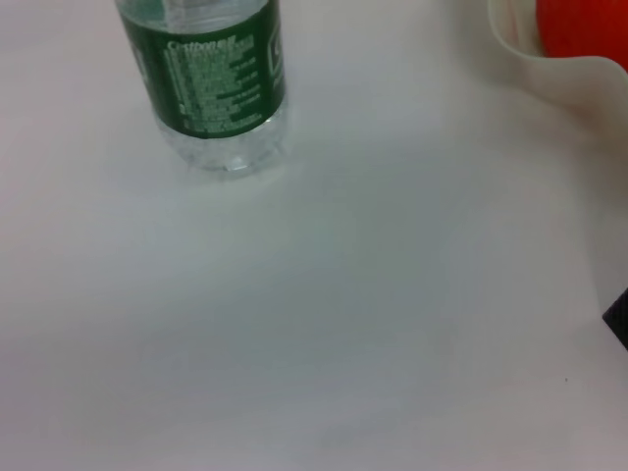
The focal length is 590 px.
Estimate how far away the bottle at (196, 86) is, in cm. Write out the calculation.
True size ≈ 5.4 cm
Endpoints: (147, 91), (283, 80)
Apparent size = √((283 - 147)² + (91 - 80)²) = 136 px
Distance from the camera = focal length × true size / apparent size = 590 × 5.4 / 136 = 23.4 cm
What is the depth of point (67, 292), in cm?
23.9
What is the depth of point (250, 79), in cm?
22.4
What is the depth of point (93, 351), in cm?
22.6
